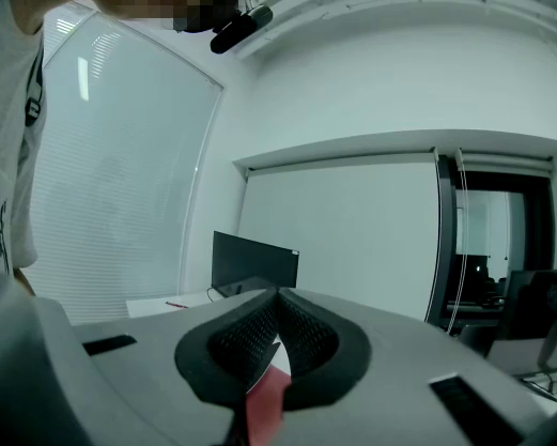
### the depth at the surface at (205, 83)? I need it in inches.
Depth: 38.6 inches.

### how far away is the surface at (267, 305) from the camera in this shot
I need it in inches.
3.6 inches from the camera.

### Distance from the surface at (207, 175) to the surface at (204, 88)? I need it in inches.
My estimate is 29.5 inches.

### The surface at (381, 171) or the surface at (207, 175): which one is farther away from the camera?
The surface at (207, 175), I'd say.

### Please report the distance between the lens and the surface at (359, 278). I need it in inches.
It's 31.3 inches away.

### Please compute the straight-line distance between the surface at (267, 305) and the surface at (359, 278). I need it in inches.
About 34.0 inches, straight-line.

